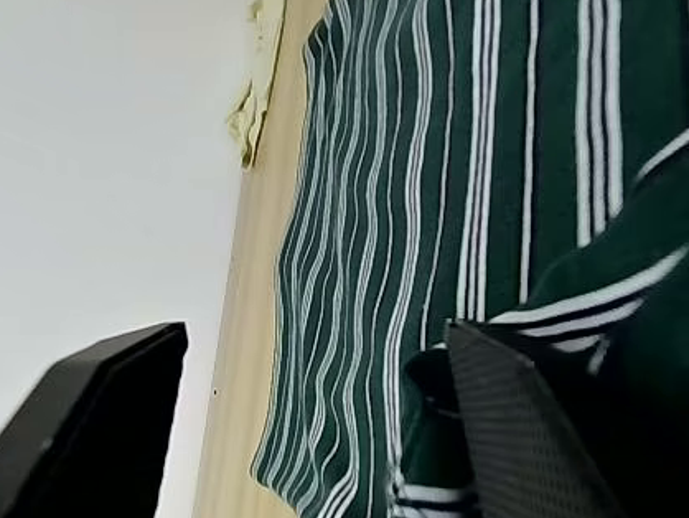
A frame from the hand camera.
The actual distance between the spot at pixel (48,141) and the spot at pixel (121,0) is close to 8 inches.
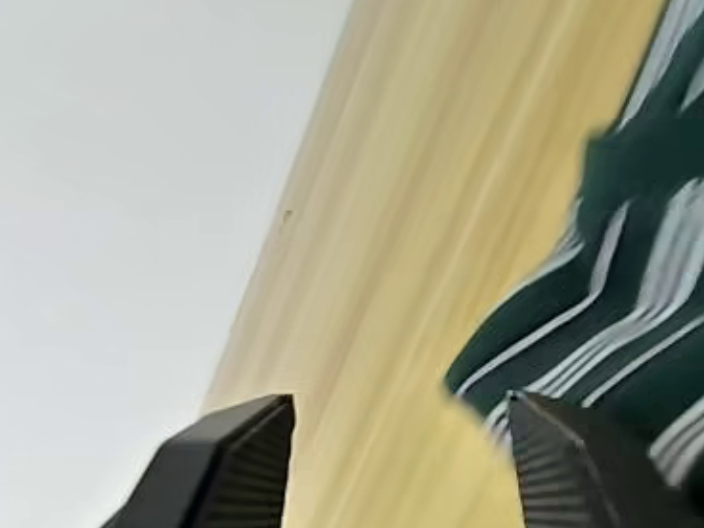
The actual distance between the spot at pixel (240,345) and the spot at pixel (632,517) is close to 20 inches.
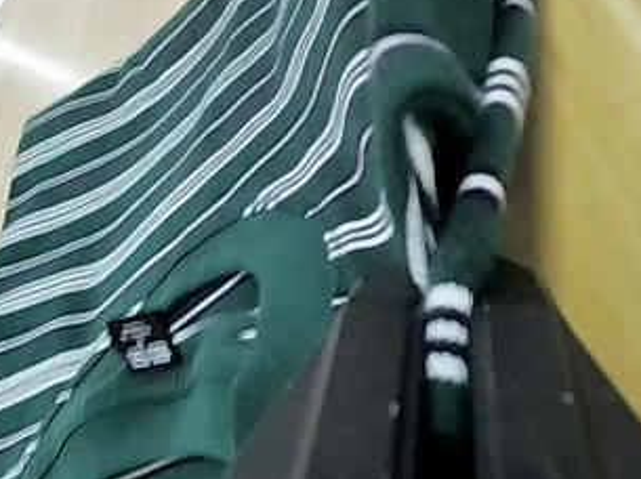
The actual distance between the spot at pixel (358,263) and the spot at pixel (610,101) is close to 2 inches.
